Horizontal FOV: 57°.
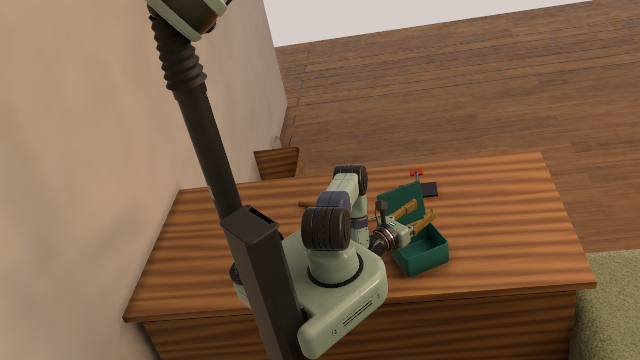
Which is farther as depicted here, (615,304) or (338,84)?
(338,84)

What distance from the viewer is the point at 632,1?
4.66 meters

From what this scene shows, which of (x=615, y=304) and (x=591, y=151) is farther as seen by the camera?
(x=591, y=151)

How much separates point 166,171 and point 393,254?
890 mm

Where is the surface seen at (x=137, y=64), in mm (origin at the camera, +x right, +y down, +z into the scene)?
(-599, -379, 1919)

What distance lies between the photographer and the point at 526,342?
1.65m

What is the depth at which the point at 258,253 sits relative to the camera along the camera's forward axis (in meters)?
0.98

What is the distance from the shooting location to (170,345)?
1763 mm

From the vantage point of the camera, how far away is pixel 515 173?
186.3 centimetres

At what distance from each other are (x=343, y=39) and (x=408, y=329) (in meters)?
3.83

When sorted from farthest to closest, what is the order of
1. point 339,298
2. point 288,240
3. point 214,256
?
1. point 214,256
2. point 288,240
3. point 339,298

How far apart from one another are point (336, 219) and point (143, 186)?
0.97 meters

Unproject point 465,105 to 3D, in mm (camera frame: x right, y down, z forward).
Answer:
(945, -484, 3796)

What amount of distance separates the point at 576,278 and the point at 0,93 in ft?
4.64

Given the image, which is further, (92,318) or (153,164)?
(153,164)

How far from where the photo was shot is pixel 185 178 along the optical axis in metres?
2.22

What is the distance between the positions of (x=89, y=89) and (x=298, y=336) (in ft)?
3.15

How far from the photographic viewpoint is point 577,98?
361.9cm

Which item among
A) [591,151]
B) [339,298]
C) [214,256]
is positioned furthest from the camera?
[591,151]

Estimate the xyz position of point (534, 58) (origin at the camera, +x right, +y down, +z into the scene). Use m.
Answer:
(1.526, -0.865, 4.161)

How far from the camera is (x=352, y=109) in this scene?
4.03 m

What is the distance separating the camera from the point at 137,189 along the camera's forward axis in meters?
1.83

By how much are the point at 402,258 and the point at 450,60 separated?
123.11 inches
